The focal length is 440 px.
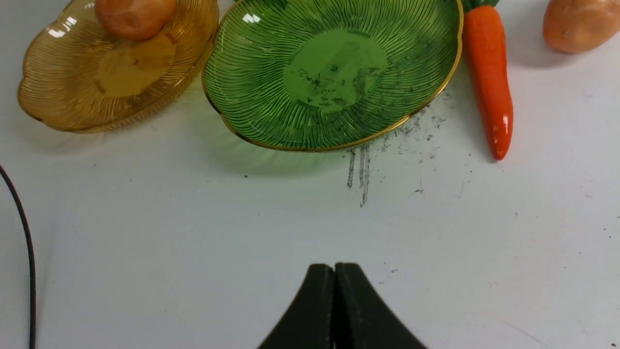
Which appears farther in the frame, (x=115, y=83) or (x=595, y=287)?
(x=115, y=83)

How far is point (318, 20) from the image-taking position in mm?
487

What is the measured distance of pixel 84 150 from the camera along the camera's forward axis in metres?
0.489

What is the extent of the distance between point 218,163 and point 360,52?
183 mm

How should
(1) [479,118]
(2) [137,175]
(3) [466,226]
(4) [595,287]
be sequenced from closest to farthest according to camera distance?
(4) [595,287] < (3) [466,226] < (1) [479,118] < (2) [137,175]

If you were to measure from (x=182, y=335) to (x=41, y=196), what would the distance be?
0.244 m

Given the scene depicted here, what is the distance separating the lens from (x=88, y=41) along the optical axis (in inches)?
22.07

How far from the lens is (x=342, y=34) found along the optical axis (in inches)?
18.63

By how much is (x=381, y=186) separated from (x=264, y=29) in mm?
229

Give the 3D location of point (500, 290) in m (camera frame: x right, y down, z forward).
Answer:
(0.129, 0.077, 0.314)

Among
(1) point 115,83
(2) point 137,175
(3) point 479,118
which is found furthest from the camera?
(1) point 115,83

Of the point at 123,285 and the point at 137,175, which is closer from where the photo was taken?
the point at 123,285

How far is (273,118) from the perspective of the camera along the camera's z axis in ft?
1.408

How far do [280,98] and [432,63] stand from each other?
0.495 feet

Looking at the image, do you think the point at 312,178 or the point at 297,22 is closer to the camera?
the point at 312,178

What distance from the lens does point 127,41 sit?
21.80 inches

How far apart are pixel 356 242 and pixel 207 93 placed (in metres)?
0.203

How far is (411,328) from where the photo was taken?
12.47 inches

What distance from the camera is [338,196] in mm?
383

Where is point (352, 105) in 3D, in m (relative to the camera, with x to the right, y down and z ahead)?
(0.032, -0.074, 0.424)

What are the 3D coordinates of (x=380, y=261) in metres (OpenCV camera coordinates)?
(0.049, 0.062, 0.346)

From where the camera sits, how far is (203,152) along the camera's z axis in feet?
1.461

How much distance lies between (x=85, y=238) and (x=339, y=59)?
310mm
